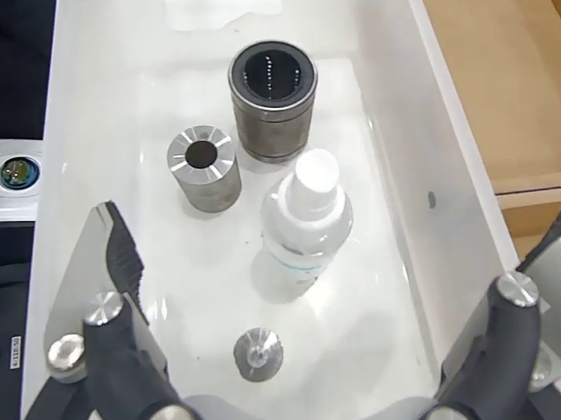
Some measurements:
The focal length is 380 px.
What is the Euclidean distance between the short metal cylinder located at column 205, row 170 and the tiny metal knob located at column 258, row 353? Straight line: 3.9 inches.
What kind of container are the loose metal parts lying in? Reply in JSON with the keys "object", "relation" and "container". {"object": "metal parts", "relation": "in", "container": "white tray"}
How wide is the tiny metal knob located at column 258, row 353 where the fingers would close on it? Roughly 0.9 inches.
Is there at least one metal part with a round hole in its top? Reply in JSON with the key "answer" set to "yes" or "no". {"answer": "yes"}
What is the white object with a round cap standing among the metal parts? A small bottle
I need to know which is nearer the camera, the tiny metal knob located at column 258, row 353 or the short metal cylinder located at column 205, row 170. The nearer one is the tiny metal knob.
